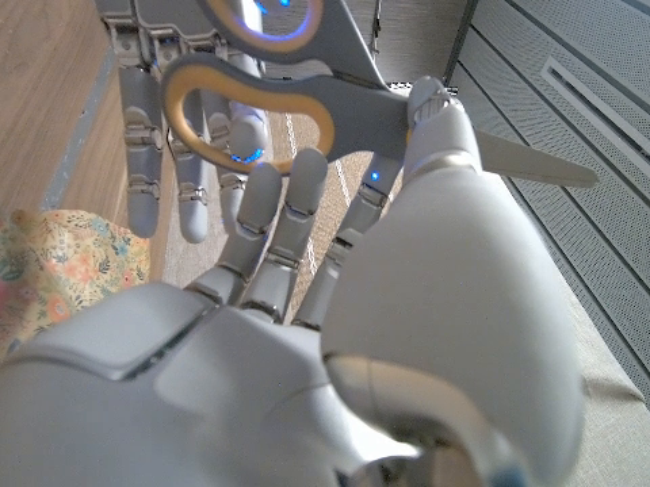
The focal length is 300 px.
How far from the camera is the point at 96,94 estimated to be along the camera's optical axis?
1.463 ft

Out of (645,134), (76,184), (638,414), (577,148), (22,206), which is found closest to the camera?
(22,206)

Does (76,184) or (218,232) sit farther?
(218,232)

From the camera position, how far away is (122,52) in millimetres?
197

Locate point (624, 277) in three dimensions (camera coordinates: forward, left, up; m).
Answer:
(1.090, -1.198, -0.127)

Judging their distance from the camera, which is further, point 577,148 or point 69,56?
point 577,148

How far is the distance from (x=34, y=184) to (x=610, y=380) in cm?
86.3

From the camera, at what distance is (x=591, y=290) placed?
122.3 centimetres

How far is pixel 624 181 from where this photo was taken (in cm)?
108.7

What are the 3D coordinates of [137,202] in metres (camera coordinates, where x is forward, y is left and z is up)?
(0.191, 0.110, 0.022)

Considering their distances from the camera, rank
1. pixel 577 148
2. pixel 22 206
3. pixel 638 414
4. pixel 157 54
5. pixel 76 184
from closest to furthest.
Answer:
pixel 157 54 → pixel 22 206 → pixel 76 184 → pixel 638 414 → pixel 577 148

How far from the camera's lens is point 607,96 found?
1.131m

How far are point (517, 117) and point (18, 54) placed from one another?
1897mm

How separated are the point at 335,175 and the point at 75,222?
0.562 meters

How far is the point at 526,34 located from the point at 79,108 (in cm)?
192.2

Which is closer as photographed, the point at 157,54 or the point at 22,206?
the point at 157,54

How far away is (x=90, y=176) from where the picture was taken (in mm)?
406

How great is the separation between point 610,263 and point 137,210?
5.245 feet

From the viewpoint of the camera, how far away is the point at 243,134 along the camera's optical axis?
0.573 ft

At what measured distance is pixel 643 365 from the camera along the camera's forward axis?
1.049 meters

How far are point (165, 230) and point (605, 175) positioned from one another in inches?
62.35

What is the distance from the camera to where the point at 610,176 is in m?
1.136

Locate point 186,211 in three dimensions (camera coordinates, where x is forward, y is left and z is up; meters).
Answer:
(0.200, 0.086, 0.018)
